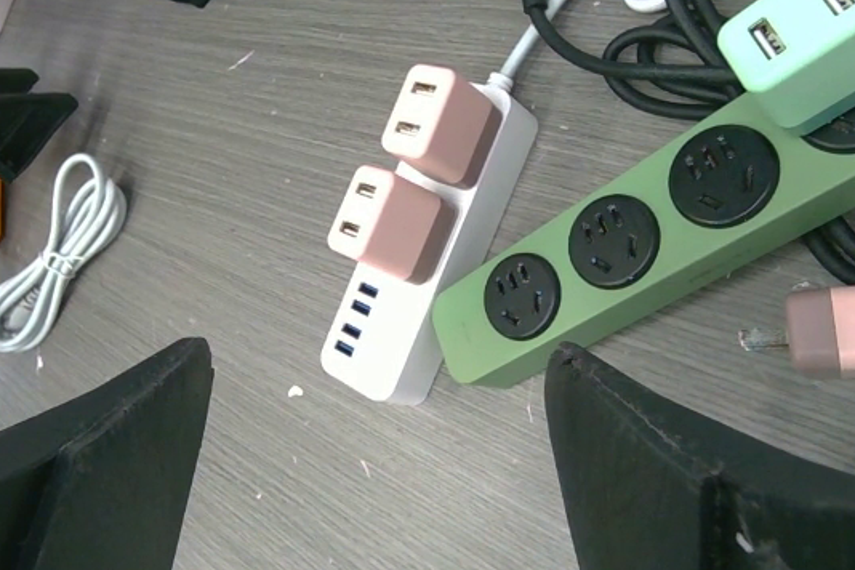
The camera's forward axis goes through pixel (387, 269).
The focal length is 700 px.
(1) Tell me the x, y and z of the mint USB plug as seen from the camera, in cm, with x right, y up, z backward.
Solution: (11.3, 6.3, -17.9)
